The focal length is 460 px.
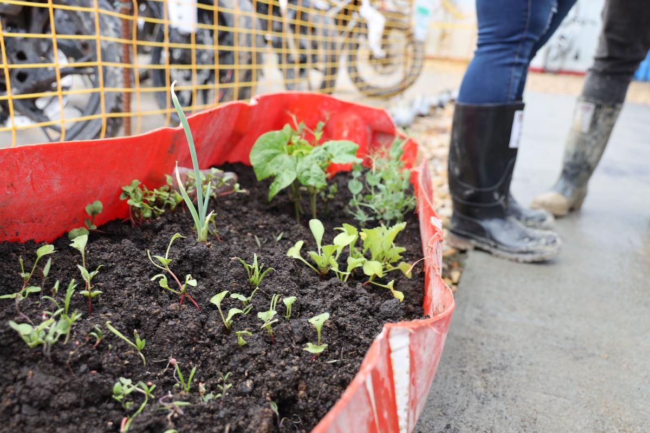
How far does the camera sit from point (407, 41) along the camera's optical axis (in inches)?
190

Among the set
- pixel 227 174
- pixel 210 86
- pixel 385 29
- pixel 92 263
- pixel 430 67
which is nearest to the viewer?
pixel 92 263

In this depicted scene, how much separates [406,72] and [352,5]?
3.34 ft

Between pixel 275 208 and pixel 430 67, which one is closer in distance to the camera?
pixel 275 208

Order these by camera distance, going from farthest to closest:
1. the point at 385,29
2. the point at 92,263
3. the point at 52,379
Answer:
the point at 385,29
the point at 92,263
the point at 52,379

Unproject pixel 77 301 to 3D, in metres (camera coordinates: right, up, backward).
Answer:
(-0.39, -0.13, -0.73)

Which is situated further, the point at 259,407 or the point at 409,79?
the point at 409,79

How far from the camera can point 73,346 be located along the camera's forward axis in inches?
24.4

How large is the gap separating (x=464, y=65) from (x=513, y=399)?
31.1 feet

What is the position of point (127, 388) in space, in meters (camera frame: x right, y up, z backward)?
(-0.26, -0.22, -0.60)

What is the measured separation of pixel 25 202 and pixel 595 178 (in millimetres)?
2874

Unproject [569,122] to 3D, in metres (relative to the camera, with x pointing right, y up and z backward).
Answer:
(2.38, 0.92, -4.51)

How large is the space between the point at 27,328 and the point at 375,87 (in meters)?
4.48

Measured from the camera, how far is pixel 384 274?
938mm

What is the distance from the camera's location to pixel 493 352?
117 cm

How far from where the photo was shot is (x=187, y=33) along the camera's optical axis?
99.5 inches

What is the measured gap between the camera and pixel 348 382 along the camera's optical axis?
67 cm

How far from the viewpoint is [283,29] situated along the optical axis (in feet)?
10.3

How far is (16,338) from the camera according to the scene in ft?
2.00

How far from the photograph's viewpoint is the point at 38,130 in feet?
8.36

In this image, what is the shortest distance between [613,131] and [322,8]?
2.72 meters

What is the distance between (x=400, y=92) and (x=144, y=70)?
237 cm

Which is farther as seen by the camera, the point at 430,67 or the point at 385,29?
the point at 430,67
